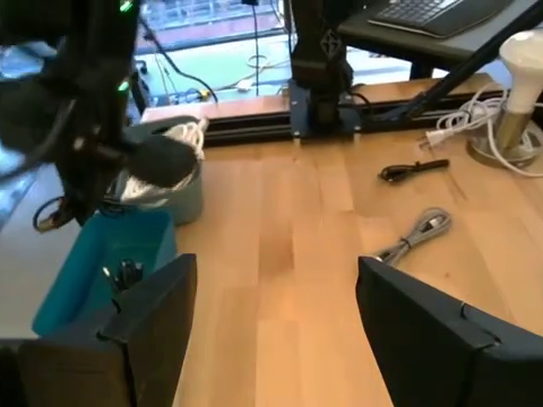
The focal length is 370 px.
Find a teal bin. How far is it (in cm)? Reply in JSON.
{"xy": [132, 235], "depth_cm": 53.9}
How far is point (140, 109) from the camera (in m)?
2.275
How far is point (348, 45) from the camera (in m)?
0.884
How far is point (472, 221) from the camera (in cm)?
49.3
